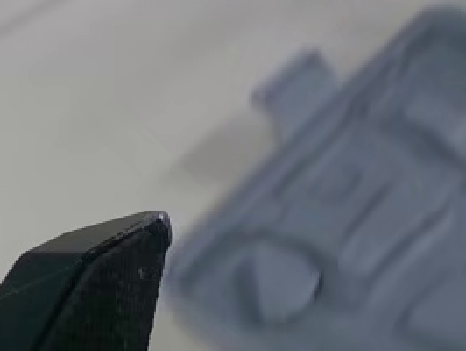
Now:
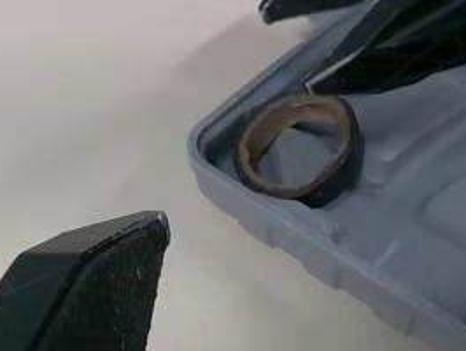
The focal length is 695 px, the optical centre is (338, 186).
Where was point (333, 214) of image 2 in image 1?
[312, 337]
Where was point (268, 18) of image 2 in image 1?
moved
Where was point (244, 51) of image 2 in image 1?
[219, 164]
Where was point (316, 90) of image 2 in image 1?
moved
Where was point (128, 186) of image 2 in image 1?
hidden
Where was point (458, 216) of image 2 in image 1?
[442, 325]
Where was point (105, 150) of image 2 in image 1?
hidden
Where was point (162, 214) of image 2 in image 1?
on the gripper
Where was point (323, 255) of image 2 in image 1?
out of view
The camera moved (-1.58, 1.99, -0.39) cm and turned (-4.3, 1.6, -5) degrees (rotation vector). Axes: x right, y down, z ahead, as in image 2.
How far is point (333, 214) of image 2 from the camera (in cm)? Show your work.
Match in image 1: (312, 337)
Lens distortion: small
Corrected for the turn = (312, 337) rotated by (4.3, -1.6, 5) degrees = (282, 280)
Parallax in y = 280 - 214 = 66 px
Pixels from centre = 280 - 186 = 94 px
Depth = (focal length * move down - pixels from centre * move ahead) / parallax = (695 * 1.99 - 94 * (-0.39)) / 66 = (1383.05 - (-36.66)) / 66 = 1419.71 / 66 = 21.5 cm
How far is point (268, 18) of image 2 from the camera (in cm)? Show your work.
Match in image 1: it moved, so can't triangulate
Depth ≈ 20.6 cm
